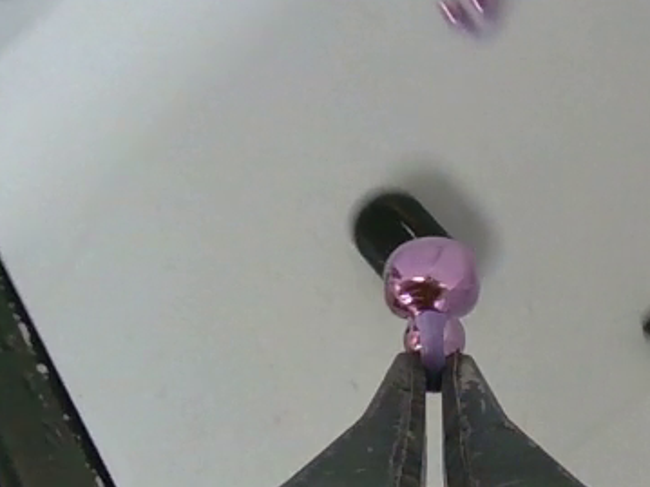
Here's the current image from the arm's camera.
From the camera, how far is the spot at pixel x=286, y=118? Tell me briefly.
0.447 m, roughly.
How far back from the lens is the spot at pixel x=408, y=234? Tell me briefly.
Roughly 0.383 m.
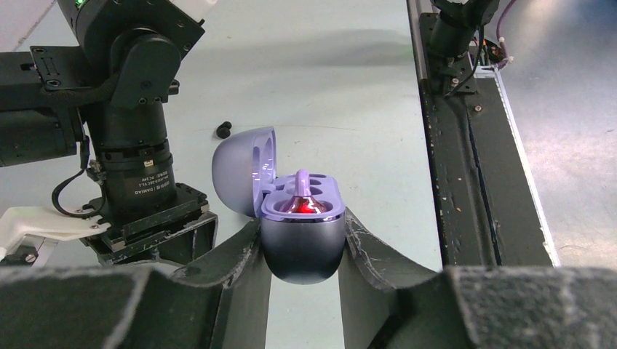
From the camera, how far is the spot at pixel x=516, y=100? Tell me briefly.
0.479 m, roughly.
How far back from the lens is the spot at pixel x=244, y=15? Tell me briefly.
Roughly 0.600 m.
